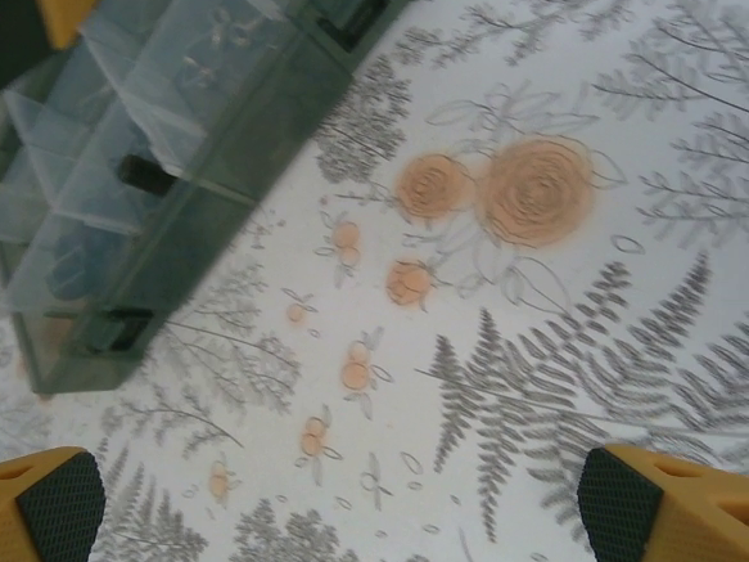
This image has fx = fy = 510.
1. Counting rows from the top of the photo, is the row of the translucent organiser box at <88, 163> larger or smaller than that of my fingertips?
The row number is smaller for the translucent organiser box at <88, 163>.
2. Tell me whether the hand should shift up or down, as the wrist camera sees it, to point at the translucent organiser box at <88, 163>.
Up.
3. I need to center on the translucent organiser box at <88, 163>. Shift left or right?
Confirmed: left.
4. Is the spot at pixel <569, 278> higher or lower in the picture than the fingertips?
In the picture, the spot at pixel <569, 278> appears higher than the fingertips.
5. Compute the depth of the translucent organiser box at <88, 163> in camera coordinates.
10.0 in.
